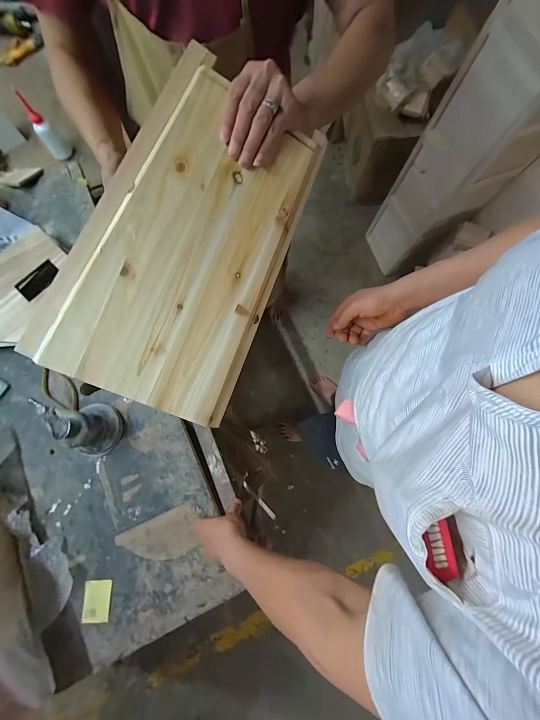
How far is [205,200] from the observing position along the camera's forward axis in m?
0.35

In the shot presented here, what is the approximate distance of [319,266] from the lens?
1.68 m

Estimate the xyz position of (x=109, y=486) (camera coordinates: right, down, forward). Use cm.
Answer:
(-36.7, 28.9, 60.8)

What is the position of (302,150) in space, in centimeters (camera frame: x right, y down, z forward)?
(4.6, -29.5, 37.5)

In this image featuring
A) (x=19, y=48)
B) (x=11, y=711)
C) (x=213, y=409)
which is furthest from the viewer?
(x=19, y=48)

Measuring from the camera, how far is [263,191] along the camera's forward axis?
1.213 feet

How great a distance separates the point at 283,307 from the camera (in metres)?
1.51

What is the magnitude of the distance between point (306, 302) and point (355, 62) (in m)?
1.11

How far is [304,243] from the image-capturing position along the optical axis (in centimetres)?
166.7

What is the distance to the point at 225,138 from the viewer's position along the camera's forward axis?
34.6 centimetres

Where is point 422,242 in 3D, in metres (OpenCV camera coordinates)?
(0.722, -0.559, 1.260)

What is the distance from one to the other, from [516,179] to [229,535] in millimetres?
1435

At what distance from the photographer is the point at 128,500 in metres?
0.60

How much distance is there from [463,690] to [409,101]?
181.1cm

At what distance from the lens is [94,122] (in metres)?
0.47

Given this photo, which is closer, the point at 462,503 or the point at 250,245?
the point at 462,503

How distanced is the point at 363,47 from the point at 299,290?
1.11 meters

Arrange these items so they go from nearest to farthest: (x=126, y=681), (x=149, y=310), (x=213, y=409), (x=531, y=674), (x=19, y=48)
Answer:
(x=531, y=674), (x=149, y=310), (x=213, y=409), (x=19, y=48), (x=126, y=681)

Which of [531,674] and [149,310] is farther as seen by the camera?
[149,310]

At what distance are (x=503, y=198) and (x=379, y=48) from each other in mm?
906

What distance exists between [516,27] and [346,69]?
66.0cm

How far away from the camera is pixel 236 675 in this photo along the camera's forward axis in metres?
1.20

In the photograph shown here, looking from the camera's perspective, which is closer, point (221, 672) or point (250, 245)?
point (250, 245)
